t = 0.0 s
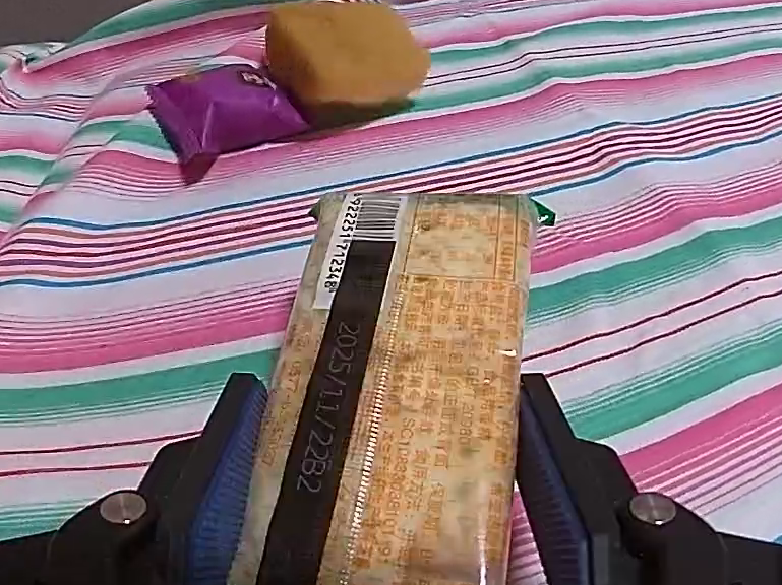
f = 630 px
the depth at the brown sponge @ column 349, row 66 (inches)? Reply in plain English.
The camera is 10.2 inches from the brown sponge @ column 349, row 66.
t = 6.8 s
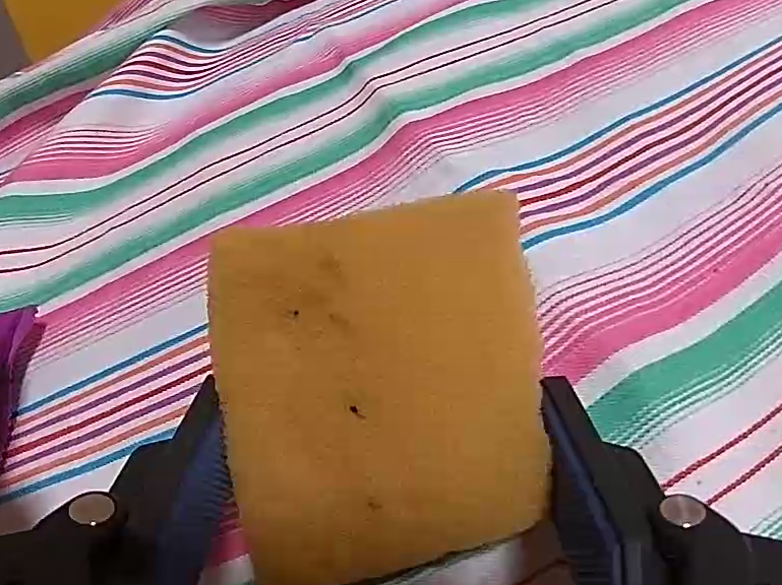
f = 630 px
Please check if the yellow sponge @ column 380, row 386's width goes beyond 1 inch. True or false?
True
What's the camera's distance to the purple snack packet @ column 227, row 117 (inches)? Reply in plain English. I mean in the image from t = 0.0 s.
About 10.0 inches from the camera.
